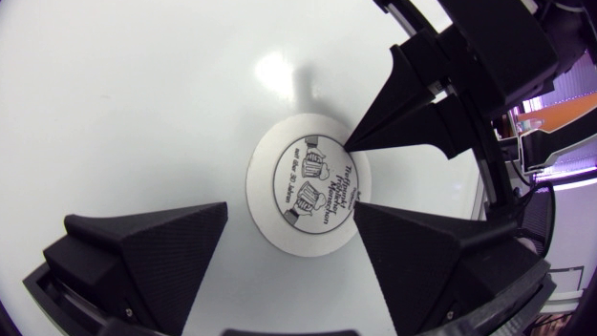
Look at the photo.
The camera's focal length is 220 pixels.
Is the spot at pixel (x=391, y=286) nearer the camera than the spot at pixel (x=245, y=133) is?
Yep

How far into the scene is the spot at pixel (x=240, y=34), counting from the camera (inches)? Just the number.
5.3

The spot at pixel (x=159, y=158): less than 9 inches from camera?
Yep

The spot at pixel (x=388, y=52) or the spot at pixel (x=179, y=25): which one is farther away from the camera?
spot at pixel (x=388, y=52)

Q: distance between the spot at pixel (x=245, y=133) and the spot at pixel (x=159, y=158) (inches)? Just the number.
2.2

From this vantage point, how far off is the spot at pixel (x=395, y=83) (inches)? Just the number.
4.2

